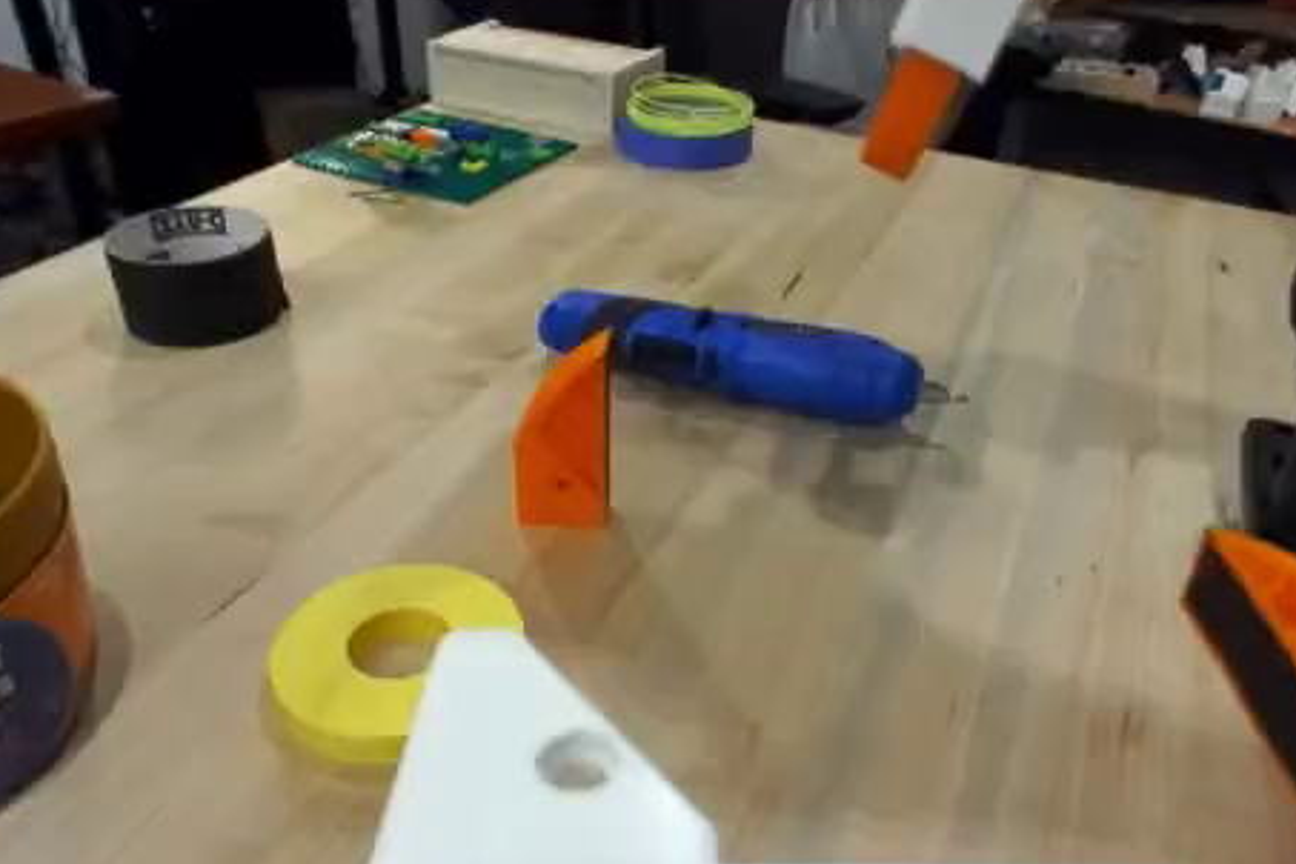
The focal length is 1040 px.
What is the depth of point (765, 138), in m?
0.931
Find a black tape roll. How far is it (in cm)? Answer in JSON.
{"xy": [195, 273], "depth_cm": 54.9}
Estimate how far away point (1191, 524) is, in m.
0.493
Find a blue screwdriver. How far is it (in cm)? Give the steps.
Pixel: (733, 353)
Edges: (535, 325), (922, 389)
Apparent size = sqrt((922 - 535)^2 + (389 - 325)^2) = 392 px
Real size ≈ 20.7 cm
Distance = focal length * real size / apparent size = 1040 * 20.7 / 392 = 54.9 cm
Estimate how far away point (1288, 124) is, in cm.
169.1
